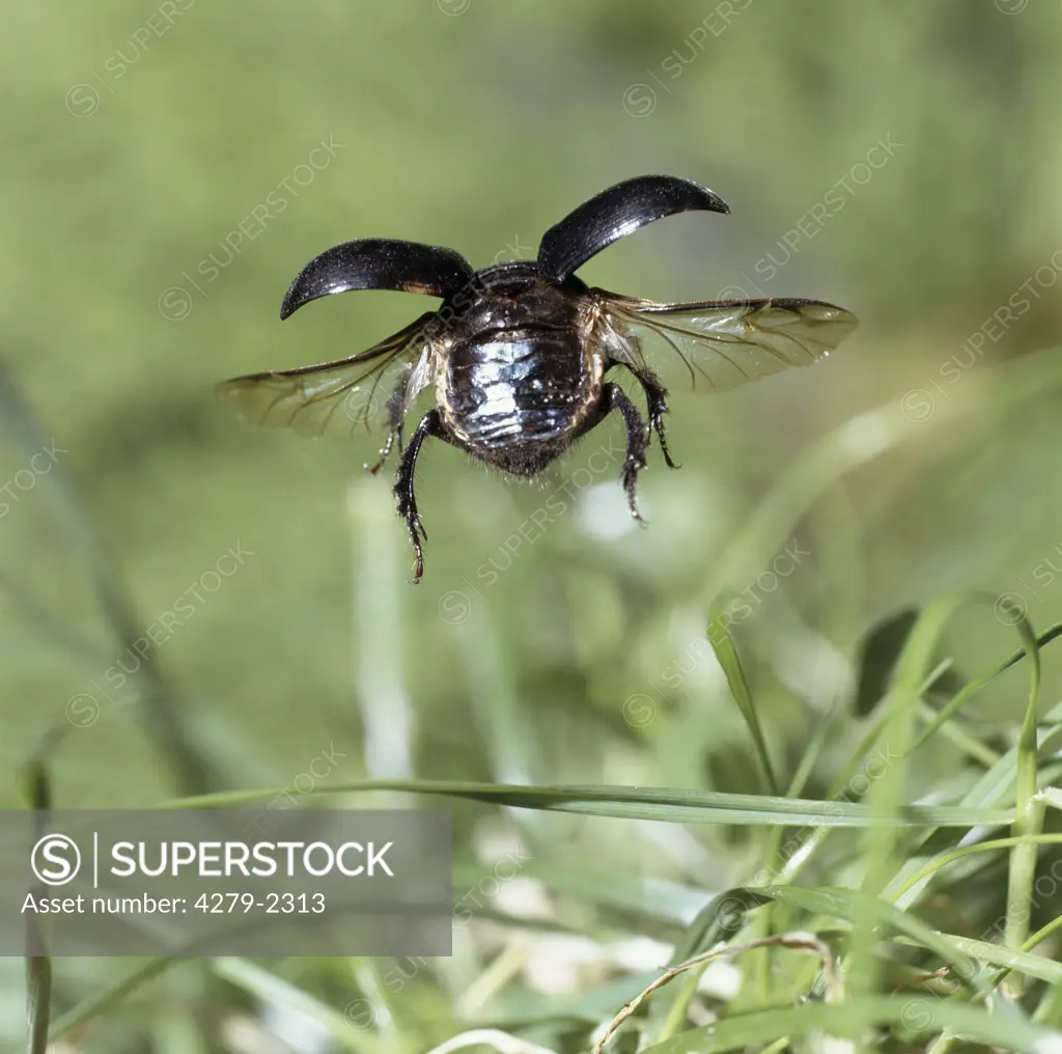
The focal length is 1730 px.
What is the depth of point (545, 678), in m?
0.183
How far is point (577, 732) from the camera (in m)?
0.183
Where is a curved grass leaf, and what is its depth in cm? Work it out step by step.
Position in the image: (643, 805)
Opposite edges: (165, 805), (1012, 819)
Span in pixels = √((1012 − 165)² + (819 − 805)²) = 847 px
Actual span ≈ 5.7 cm
Distance from the camera = focal length × actual span / span in pixels = 1730 × 5.7 / 847 = 11.6 cm
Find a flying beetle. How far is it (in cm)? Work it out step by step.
Position in the image: (525, 345)
Opposite edges: (222, 388), (848, 313)
Span in pixels = √((848 − 222)² + (388 − 313)²) = 630 px
Actual span ≈ 4.7 cm
Distance from the camera = focal length × actual span / span in pixels = 1730 × 4.7 / 630 = 12.9 cm
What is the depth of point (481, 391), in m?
0.125
